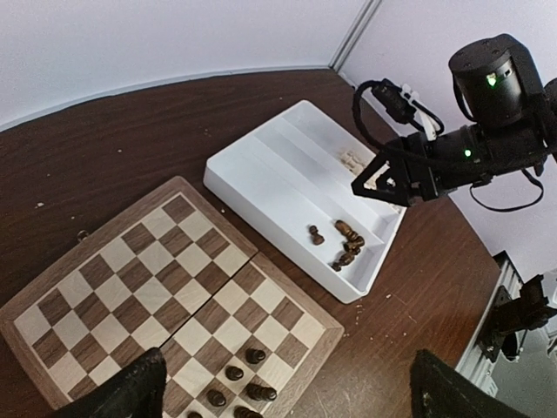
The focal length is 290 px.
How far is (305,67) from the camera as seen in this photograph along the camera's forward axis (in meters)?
0.710

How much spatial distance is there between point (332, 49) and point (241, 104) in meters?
0.403

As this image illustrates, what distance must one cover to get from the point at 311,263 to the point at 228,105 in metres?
0.326

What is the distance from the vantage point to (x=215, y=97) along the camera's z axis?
0.503 m

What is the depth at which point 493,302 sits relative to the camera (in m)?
0.506

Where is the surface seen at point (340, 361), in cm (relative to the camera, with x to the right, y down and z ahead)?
(6.9, 18.2, 33.6)

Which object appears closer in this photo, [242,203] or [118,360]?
[118,360]

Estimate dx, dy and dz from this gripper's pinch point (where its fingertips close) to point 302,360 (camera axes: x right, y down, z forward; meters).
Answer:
(0.017, 0.105, 0.204)

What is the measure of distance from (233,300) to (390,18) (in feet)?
2.516

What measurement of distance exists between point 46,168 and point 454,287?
2.315ft

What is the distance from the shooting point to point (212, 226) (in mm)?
341

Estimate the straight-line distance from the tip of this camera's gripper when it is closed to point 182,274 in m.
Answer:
0.233

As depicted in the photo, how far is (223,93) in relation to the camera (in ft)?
1.701

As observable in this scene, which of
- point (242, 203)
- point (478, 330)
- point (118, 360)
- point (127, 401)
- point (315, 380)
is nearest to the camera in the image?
point (127, 401)

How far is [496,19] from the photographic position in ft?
1.411

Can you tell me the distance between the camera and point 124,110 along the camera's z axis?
412mm

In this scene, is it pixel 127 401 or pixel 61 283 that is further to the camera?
pixel 61 283

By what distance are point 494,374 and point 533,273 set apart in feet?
1.108

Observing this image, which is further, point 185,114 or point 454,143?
point 185,114

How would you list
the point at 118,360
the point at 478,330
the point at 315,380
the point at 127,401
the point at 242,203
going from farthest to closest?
the point at 478,330
the point at 242,203
the point at 315,380
the point at 118,360
the point at 127,401

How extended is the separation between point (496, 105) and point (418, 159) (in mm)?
91

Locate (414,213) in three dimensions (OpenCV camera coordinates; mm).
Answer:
(255, -7, 545)

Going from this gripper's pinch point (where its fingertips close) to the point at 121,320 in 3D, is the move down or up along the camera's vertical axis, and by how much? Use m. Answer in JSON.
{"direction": "down", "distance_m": 0.049}

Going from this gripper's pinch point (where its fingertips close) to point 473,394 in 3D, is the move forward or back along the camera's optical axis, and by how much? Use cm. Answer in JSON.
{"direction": "back", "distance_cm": 3.4}

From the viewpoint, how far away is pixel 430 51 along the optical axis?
23.12 inches

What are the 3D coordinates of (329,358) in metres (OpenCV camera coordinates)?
(0.053, 0.174, 0.333)

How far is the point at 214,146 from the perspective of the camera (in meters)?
0.440
